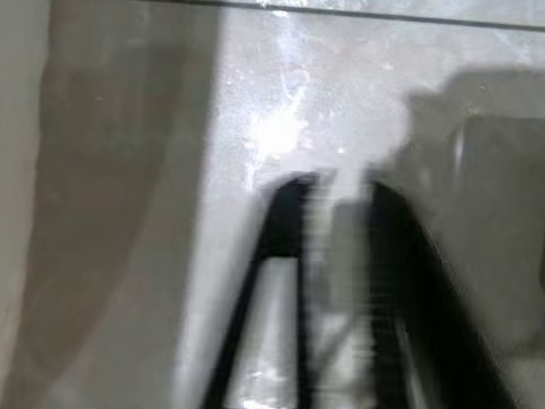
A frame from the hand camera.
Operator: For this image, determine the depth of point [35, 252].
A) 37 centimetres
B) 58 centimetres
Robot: A) 37 centimetres
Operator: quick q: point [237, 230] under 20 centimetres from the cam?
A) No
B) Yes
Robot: A) No
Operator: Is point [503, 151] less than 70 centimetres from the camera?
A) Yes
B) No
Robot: A) Yes
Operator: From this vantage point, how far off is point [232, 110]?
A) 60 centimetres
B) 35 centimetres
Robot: B) 35 centimetres
